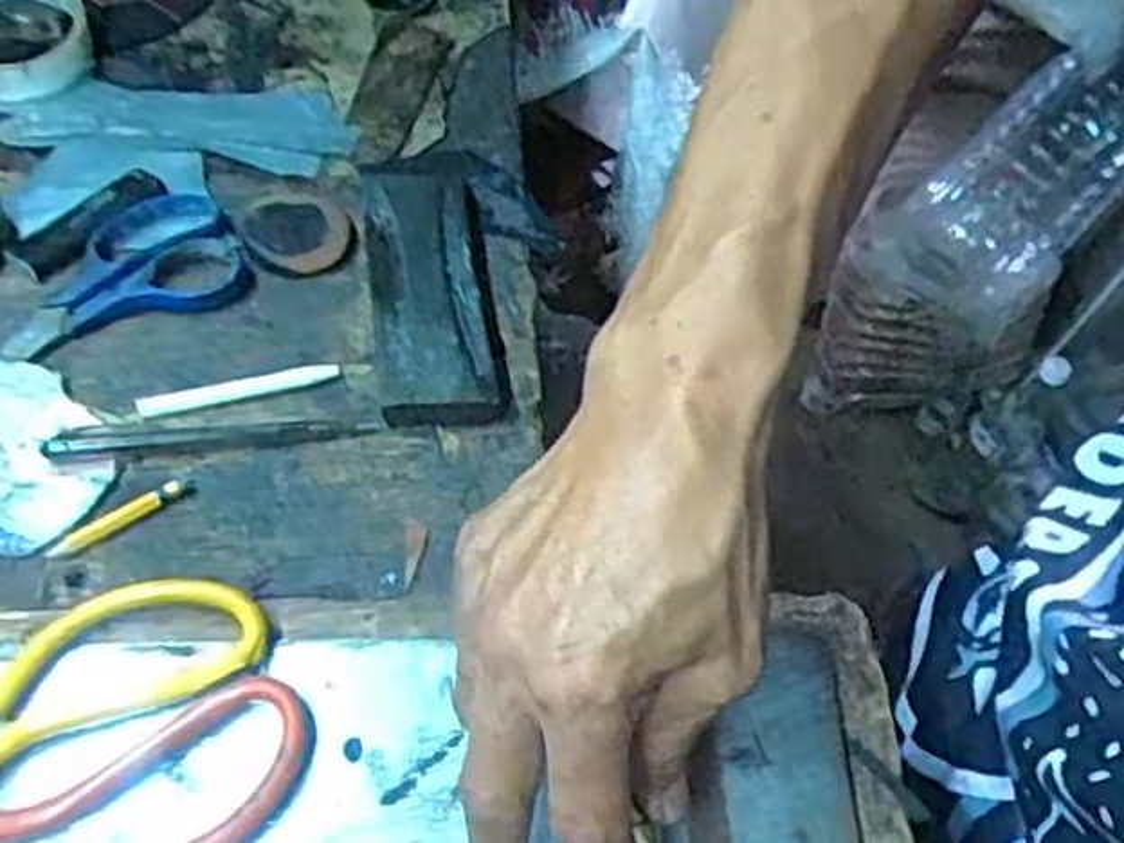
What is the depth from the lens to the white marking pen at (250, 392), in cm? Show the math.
Edges: (136, 410), (341, 370)
Actual size across the view ≈ 9.2 cm
Apparent size = √((341 − 136)² + (410 − 370)²) = 209 px
Focal length ≈ 1130 px
Distance = focal length × actual size / apparent size = 1130 × 9.2 / 209 = 49.7 cm
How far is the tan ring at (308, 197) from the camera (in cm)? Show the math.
Edges: (234, 224), (353, 224)
Actual size across the view ≈ 5.9 cm
Apparent size = 353 − 234 = 119 px
Distance = focal length × actual size / apparent size = 1130 × 5.9 / 119 = 56.0 cm
